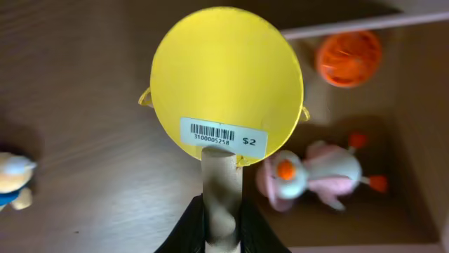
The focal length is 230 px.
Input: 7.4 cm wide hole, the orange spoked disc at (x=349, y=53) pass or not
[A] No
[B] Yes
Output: B
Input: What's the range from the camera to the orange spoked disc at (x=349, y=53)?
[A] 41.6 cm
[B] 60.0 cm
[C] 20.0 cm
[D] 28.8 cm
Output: C
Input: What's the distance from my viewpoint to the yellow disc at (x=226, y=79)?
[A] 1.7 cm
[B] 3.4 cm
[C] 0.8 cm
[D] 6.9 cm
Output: D
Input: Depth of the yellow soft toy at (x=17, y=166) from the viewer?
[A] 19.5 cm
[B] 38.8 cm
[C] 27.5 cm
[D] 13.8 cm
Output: C
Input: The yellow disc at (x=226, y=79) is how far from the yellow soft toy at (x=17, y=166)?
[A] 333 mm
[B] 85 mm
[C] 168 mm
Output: A
